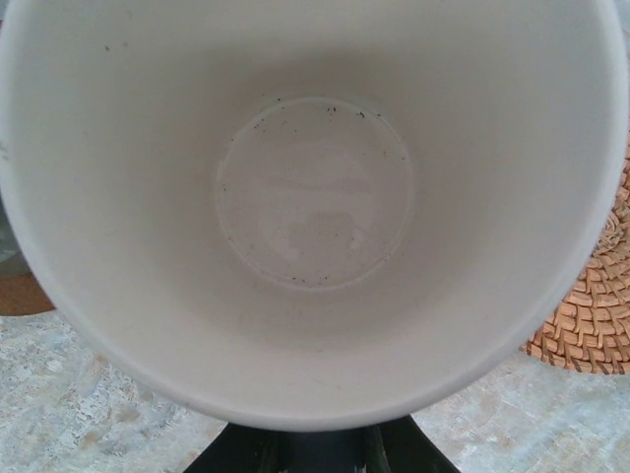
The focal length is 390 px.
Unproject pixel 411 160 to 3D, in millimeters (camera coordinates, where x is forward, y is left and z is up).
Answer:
(129, -33, 26)

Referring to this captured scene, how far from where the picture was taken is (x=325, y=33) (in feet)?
0.339

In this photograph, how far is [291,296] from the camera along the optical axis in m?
0.123

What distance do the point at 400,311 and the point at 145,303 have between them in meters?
0.050

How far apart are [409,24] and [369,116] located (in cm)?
4.7

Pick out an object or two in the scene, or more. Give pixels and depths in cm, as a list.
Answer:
- tilted cup (316, 197): 13.5 cm

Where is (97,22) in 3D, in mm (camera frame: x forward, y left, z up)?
(65, 37, 37)

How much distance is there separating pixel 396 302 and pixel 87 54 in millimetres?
79

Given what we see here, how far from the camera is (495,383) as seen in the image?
0.146 meters

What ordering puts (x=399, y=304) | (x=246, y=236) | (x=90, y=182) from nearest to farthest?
(x=90, y=182) < (x=399, y=304) < (x=246, y=236)

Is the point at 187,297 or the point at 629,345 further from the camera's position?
the point at 629,345

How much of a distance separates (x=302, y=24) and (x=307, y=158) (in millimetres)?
45

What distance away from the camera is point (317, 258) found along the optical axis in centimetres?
13.5

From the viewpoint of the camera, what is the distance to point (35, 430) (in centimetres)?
14.9

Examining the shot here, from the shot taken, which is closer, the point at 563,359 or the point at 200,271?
the point at 200,271

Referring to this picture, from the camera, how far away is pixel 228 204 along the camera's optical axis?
0.439 ft

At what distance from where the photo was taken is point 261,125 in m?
0.133

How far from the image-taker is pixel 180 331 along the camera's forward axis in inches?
2.52
